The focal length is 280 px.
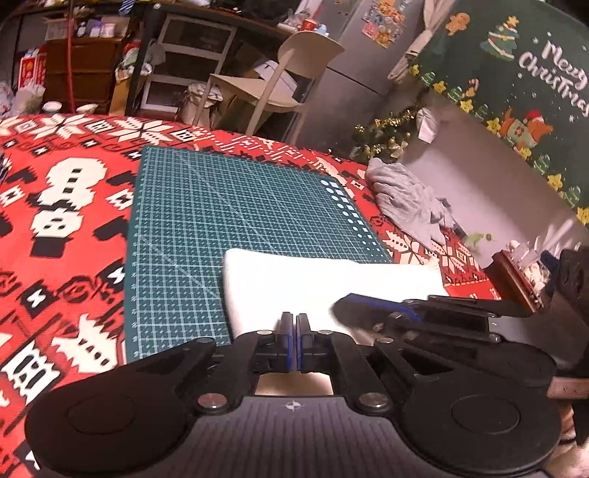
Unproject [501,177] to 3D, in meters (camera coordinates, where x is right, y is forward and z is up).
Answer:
(0.962, 0.959, 0.369)

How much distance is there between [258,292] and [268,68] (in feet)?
4.847

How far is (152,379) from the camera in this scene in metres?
0.060

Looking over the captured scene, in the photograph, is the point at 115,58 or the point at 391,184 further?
the point at 115,58

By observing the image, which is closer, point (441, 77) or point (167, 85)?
point (441, 77)

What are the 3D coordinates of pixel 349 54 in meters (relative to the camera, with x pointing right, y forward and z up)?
(0.309, 1.207, 1.134)

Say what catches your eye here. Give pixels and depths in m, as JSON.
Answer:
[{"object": "folded white cloth", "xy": [313, 279], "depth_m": 0.208}, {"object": "red patterned blanket", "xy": [66, 221], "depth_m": 0.170}, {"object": "green cutting mat", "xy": [239, 206], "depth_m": 0.281}]

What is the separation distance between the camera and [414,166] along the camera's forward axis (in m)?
1.436

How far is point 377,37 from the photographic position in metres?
1.131

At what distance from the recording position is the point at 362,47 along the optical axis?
1.176 m

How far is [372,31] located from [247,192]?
1513mm

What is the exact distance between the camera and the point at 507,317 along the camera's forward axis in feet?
0.466

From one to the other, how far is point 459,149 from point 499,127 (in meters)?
0.324

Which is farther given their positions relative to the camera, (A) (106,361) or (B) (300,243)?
(B) (300,243)

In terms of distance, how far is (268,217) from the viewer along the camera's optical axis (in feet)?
0.950

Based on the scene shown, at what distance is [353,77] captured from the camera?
132.9 centimetres

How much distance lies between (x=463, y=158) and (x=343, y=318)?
137.4cm

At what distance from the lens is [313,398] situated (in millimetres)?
60
